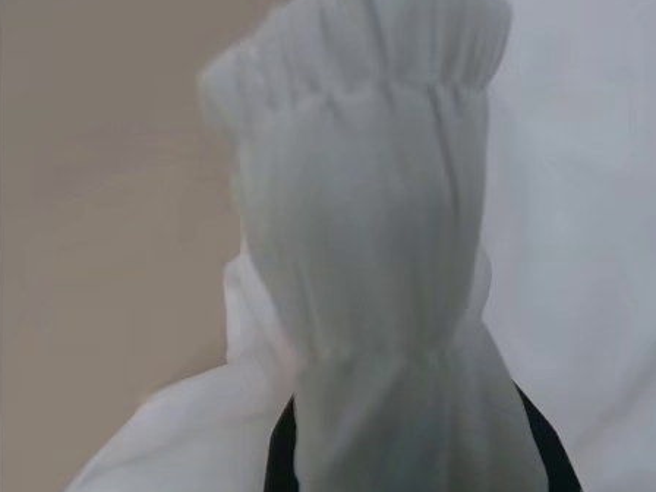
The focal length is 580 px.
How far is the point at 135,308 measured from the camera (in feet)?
0.78

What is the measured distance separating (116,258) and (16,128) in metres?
0.11

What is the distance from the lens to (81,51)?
1.055ft

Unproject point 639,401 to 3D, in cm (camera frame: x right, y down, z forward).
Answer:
(9.9, 4.9, 17.9)

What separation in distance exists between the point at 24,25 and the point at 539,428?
0.37 meters

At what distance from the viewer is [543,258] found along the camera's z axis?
0.20m

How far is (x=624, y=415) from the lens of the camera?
0.18 m

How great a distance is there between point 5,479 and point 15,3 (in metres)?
0.28

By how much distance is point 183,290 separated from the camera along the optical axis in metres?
0.24

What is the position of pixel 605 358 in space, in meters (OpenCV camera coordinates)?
(0.090, 0.037, 0.186)

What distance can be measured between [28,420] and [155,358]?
5.9 centimetres

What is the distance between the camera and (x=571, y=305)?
0.20 metres

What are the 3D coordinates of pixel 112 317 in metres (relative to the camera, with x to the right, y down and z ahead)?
(-0.090, 0.030, 0.240)

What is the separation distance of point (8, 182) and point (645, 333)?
28.9 centimetres

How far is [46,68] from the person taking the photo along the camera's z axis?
0.32 meters

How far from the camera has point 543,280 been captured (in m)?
0.20

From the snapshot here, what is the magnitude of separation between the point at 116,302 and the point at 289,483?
19.4 cm

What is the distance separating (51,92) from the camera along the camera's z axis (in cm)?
31.2
